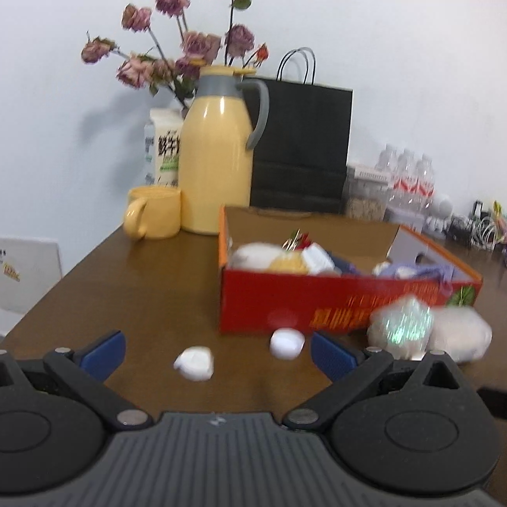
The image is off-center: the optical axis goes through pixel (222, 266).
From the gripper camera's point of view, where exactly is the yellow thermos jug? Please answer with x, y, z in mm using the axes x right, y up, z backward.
2, 208, -466

